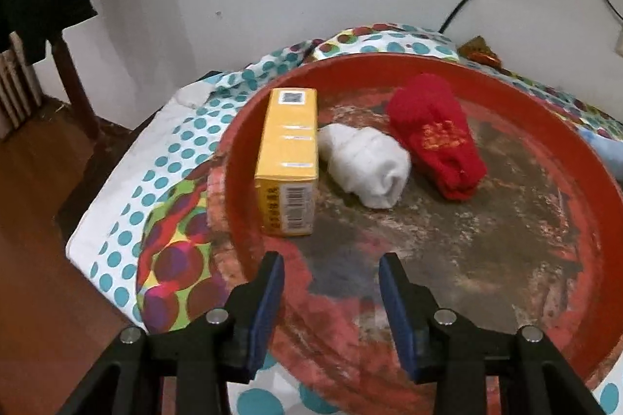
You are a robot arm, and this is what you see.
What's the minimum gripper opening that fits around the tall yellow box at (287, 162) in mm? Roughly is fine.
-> 31 millimetres.
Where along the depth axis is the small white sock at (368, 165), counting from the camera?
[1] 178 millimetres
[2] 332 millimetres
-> 1
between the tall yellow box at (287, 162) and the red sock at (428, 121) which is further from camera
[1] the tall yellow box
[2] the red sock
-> 2
